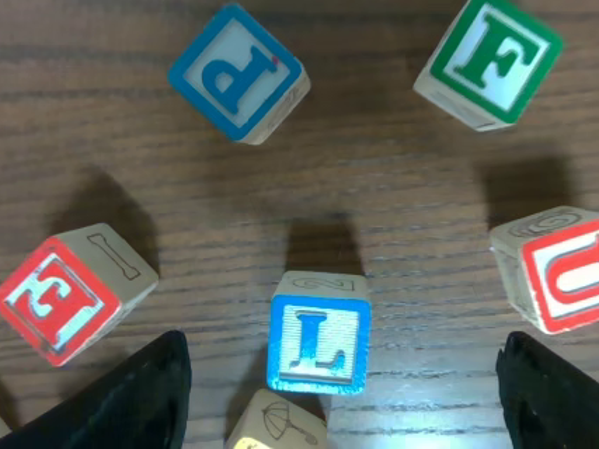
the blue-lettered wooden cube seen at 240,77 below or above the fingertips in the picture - Above
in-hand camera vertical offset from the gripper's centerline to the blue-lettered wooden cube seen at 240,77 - Up: 5 centimeters
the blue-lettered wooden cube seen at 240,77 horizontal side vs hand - Left
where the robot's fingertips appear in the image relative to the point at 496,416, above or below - Above
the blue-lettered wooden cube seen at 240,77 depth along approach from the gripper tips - 6 centimeters
